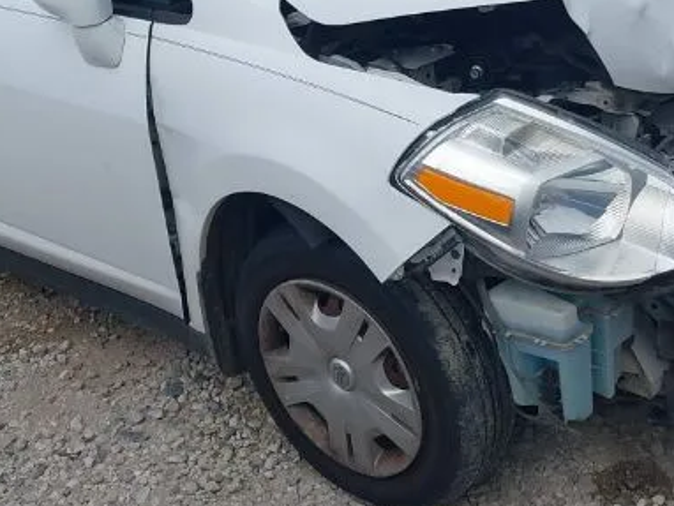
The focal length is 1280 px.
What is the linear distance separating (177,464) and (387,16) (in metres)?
1.33

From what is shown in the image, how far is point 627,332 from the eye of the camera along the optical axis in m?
2.53

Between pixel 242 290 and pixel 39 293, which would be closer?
pixel 242 290

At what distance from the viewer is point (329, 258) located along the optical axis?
2673 mm

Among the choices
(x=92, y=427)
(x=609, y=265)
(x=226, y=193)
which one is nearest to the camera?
(x=609, y=265)

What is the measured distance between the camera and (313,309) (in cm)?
281

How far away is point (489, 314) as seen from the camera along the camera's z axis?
2581 mm

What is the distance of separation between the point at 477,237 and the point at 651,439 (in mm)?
930

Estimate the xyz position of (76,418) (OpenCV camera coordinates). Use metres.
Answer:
(-0.71, 0.45, 3.57)

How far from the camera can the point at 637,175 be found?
240 centimetres

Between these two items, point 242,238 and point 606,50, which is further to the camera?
point 242,238

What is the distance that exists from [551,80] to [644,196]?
470 mm

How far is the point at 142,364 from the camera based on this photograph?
12.3ft

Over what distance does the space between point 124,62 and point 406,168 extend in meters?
0.87

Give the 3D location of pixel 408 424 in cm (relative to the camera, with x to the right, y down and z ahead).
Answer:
(15, 36, 276)

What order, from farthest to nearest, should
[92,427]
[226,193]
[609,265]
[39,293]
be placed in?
[39,293]
[92,427]
[226,193]
[609,265]

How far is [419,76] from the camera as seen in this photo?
9.09 ft

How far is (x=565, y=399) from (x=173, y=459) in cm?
118

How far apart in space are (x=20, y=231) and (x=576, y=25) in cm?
173

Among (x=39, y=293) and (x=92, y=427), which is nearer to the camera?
(x=92, y=427)

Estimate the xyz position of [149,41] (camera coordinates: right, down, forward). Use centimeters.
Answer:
(-43, -49, 293)

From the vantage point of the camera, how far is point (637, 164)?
241 centimetres

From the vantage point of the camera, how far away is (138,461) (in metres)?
3.35
